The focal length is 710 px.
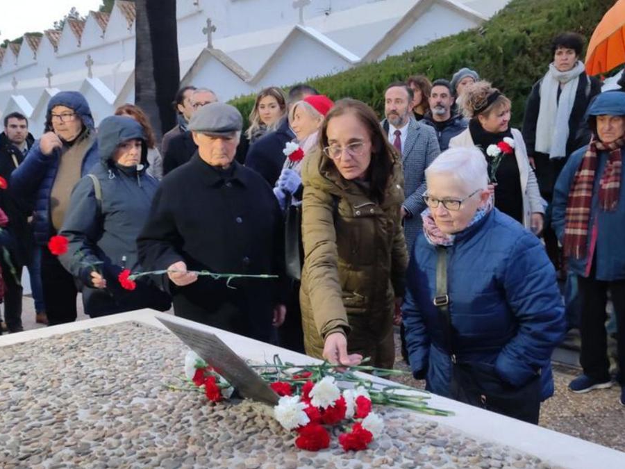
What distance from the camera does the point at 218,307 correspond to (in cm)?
334

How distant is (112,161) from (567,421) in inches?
113

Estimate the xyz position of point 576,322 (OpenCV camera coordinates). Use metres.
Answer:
(1.78, 0.59, 4.78)

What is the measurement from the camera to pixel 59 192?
14.9ft

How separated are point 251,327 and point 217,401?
1.01 meters

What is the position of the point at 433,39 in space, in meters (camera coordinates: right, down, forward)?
(2.39, -3.83, 13.98)

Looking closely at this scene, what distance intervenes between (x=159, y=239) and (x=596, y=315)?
2733 mm

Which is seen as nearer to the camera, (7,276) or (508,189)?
(508,189)

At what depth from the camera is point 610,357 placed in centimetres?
491

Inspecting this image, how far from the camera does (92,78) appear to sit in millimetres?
26065

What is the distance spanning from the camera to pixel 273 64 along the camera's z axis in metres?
17.9

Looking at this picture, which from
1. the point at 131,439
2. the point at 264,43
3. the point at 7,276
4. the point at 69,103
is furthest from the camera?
the point at 264,43

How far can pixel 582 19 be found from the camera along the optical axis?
32.4 feet

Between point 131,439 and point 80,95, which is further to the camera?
point 80,95

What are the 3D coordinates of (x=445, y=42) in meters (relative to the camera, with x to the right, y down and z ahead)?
(2.21, -3.19, 11.79)

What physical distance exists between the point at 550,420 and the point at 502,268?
76.3 inches

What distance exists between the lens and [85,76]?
2955 centimetres

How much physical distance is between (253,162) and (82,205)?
1.30 meters

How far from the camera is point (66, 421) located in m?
2.32

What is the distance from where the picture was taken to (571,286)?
466cm

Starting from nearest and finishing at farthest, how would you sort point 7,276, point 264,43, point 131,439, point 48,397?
point 131,439 → point 48,397 → point 7,276 → point 264,43

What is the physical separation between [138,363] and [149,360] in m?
0.05

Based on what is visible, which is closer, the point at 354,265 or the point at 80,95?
the point at 354,265
